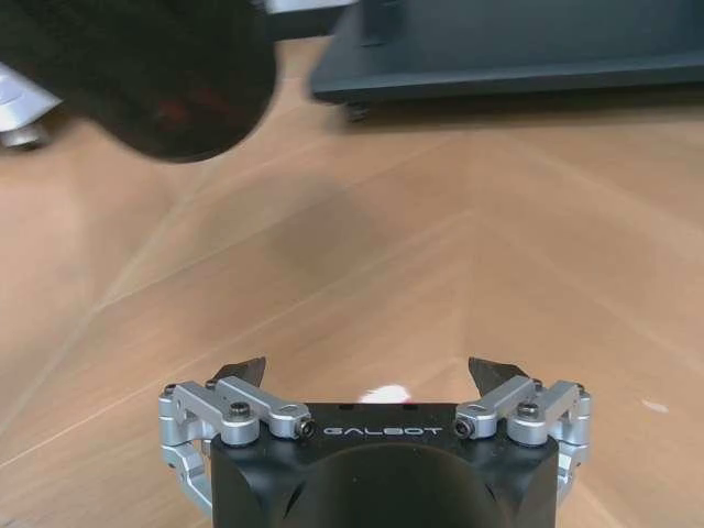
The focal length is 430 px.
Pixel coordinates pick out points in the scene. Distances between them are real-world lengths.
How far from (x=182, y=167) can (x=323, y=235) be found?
12.55 inches

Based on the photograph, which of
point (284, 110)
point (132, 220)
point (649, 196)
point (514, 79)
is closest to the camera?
point (649, 196)

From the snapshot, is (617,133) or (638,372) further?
(617,133)

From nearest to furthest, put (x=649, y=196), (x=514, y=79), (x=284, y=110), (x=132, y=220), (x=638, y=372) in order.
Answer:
1. (x=638, y=372)
2. (x=649, y=196)
3. (x=514, y=79)
4. (x=132, y=220)
5. (x=284, y=110)

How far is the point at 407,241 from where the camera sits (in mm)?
482

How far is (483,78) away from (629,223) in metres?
0.26

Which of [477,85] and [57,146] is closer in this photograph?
[477,85]

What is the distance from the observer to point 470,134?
0.61 m

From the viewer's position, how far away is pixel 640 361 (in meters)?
0.34

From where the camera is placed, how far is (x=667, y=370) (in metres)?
0.34

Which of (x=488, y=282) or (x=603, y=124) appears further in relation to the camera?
(x=603, y=124)

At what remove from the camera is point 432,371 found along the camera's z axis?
370 mm

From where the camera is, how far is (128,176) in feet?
2.31

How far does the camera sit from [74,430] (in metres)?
0.39

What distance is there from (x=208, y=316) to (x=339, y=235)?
0.564ft

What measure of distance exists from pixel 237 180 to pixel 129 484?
41.6 centimetres

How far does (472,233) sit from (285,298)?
8.46 inches

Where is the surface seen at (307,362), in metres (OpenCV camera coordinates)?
(-0.036, 0.088, 0.398)

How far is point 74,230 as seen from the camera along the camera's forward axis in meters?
0.62

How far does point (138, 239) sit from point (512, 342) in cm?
48.0

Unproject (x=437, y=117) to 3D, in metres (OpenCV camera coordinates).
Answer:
(0.139, -0.230, 0.659)

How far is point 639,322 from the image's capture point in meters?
0.37

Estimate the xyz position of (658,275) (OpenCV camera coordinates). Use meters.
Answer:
(0.289, 0.008, 0.396)
